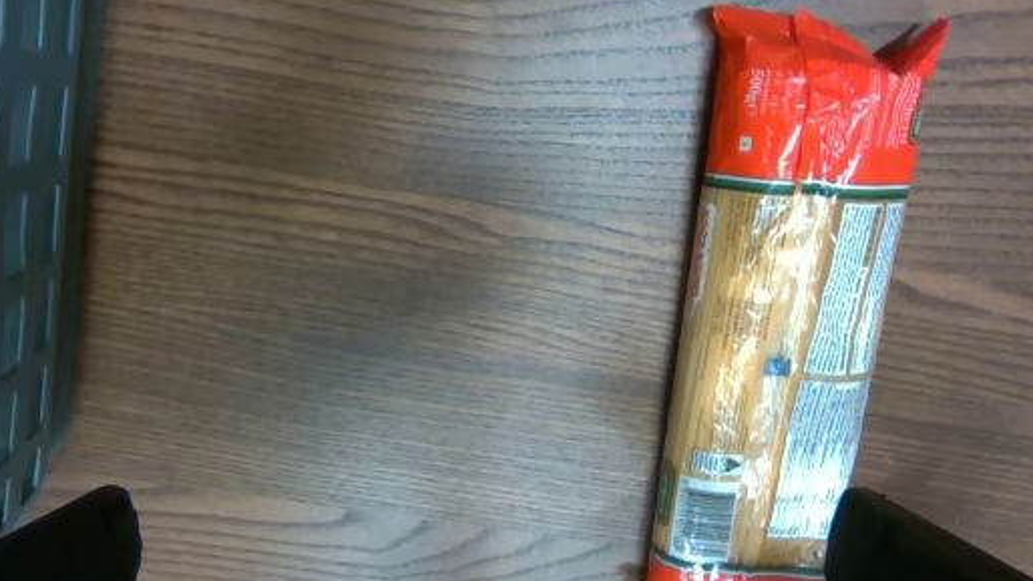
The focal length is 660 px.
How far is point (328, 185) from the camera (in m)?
0.285
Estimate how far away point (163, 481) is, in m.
0.321
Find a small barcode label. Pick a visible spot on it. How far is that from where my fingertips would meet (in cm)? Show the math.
Where the fingertips would meet: pixel (467, 524), depth: about 9.5 cm
Small barcode label: pixel (704, 499), depth: about 29.6 cm
Ahead = object depth - fingertip depth = 29.6 - 9.5 = 20.1 cm
Right of the fingertips: about 10.6 cm
Down from the fingertips: about 6.0 cm
Distance = sqrt(ahead^2 + right^2 + down^2) = sqrt(20.1^2 + 10.6^2 + 6.0^2) = 23.5 cm
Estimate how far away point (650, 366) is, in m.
0.309
